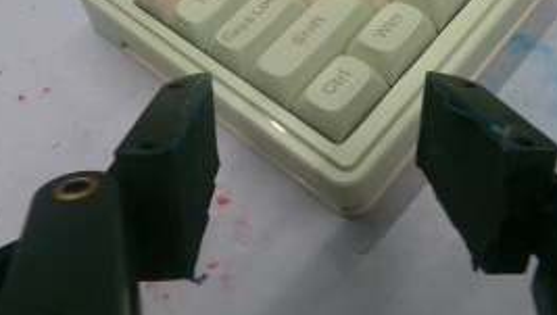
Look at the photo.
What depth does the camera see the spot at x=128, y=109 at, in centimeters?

Estimated at 17.7 cm.

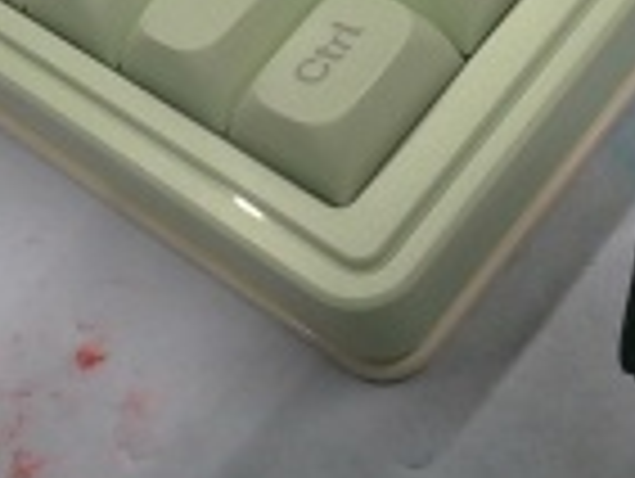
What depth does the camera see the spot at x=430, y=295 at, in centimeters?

Estimated at 11.1 cm.

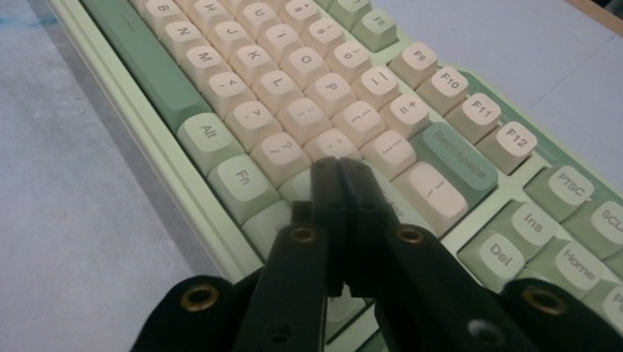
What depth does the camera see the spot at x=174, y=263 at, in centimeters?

Estimated at 12.1 cm.

